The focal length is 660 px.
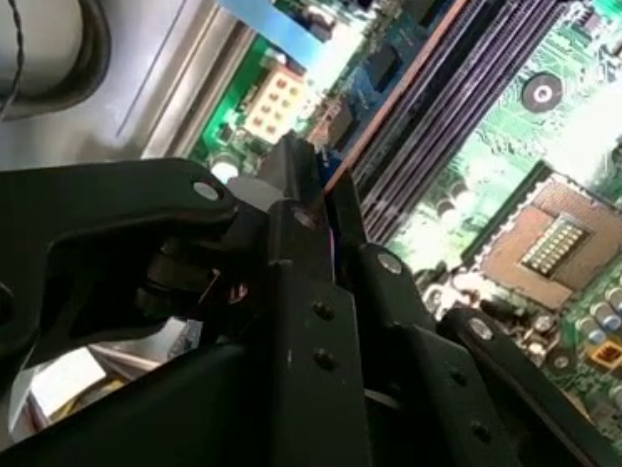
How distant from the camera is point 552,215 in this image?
21.4cm

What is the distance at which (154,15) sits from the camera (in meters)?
0.191

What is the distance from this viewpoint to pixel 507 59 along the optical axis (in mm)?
183

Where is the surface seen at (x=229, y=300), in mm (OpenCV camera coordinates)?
(-13, 11, 110)

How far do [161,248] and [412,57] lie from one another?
0.256 feet

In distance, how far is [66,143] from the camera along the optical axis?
0.209 m

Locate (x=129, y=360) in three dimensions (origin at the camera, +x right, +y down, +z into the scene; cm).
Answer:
(-6.7, 4.7, 24.4)

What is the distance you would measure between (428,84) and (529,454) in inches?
4.43

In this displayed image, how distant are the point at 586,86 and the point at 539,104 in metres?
0.014

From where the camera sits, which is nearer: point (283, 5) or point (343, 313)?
point (343, 313)

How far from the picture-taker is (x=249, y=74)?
186 mm

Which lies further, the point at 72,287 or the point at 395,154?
the point at 395,154

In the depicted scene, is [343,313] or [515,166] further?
[515,166]

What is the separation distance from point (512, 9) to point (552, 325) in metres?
0.116

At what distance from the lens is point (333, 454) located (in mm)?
69

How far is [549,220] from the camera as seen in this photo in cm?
21.5

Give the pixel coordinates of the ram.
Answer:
(412, 54)

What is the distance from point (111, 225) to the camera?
8.8cm
